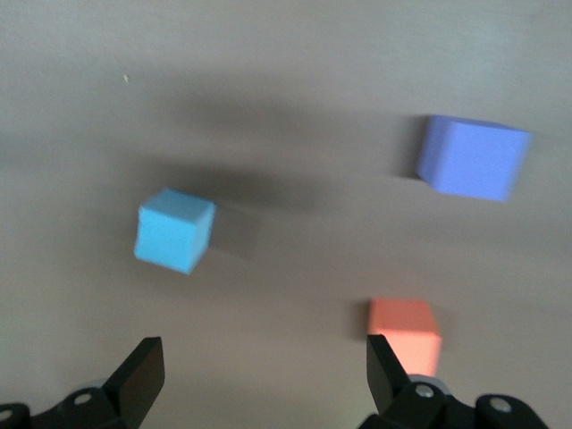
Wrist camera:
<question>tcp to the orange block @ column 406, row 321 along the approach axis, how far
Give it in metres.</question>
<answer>0.215 metres.</answer>
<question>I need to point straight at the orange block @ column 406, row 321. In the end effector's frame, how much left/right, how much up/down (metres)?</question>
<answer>Right by 0.146 metres; down by 0.085 metres.</answer>
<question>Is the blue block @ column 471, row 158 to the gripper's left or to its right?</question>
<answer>Right.</answer>
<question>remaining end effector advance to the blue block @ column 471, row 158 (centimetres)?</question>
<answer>13.1 centimetres.</answer>
